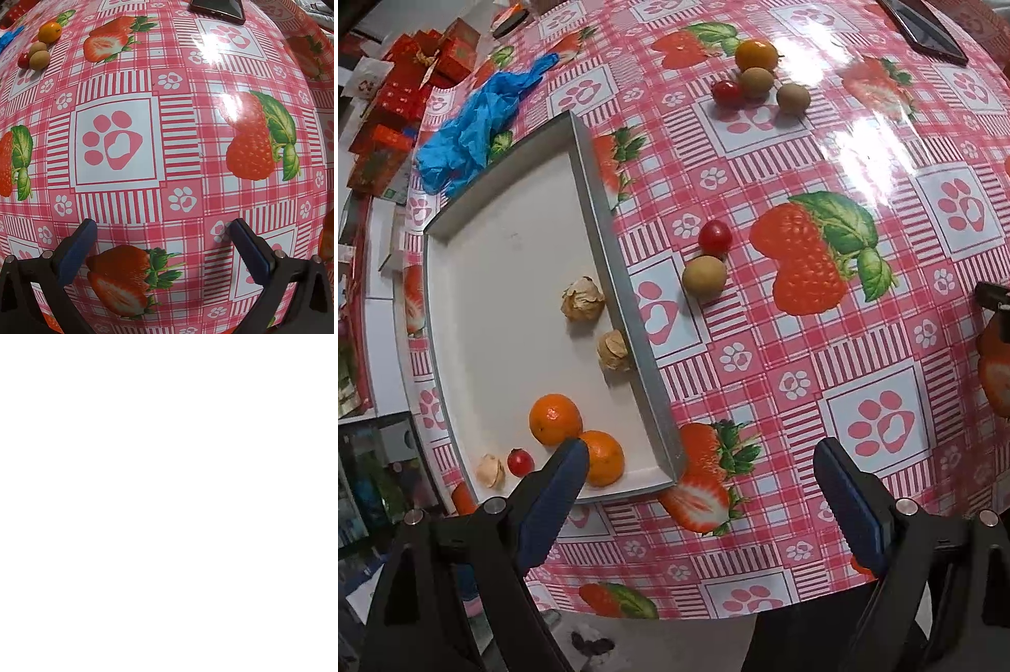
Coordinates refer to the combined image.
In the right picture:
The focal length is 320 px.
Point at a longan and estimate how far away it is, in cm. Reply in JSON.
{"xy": [704, 275], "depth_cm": 18.3}
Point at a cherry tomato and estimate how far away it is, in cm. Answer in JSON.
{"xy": [520, 462], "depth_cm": 22.1}
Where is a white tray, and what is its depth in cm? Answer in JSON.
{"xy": [625, 290], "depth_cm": 19.8}
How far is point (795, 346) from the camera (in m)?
0.19
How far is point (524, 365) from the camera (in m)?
0.23
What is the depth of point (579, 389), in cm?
22.2
